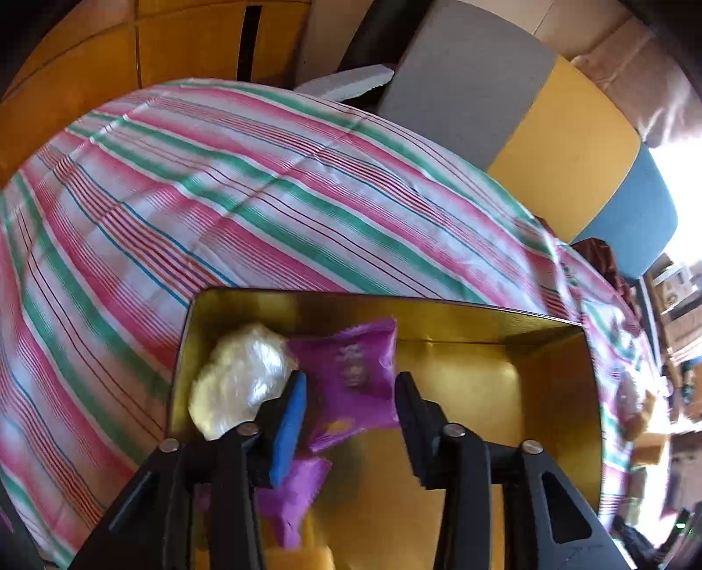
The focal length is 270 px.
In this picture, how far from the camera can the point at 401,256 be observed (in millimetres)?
207

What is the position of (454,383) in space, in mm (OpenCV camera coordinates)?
(72, 53, 170)

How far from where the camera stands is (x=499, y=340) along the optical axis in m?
0.185

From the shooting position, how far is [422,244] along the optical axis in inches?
8.60

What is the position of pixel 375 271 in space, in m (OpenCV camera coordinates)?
(0.019, -0.026, 0.195)

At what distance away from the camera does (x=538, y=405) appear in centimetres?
17.9

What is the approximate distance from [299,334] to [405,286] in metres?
0.088

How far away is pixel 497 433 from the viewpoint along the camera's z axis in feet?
0.526

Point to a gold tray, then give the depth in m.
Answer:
(553, 395), 0.176 m

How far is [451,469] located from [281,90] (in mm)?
428

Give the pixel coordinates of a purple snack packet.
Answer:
[351, 373]

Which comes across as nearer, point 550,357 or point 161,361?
point 161,361

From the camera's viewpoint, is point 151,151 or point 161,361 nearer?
point 161,361

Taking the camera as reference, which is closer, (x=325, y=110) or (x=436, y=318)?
(x=436, y=318)

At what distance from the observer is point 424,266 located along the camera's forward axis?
0.208 metres

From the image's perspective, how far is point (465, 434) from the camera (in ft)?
0.233

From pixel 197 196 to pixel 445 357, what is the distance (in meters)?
0.232

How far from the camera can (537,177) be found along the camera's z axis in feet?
1.908

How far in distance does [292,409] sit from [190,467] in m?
0.043
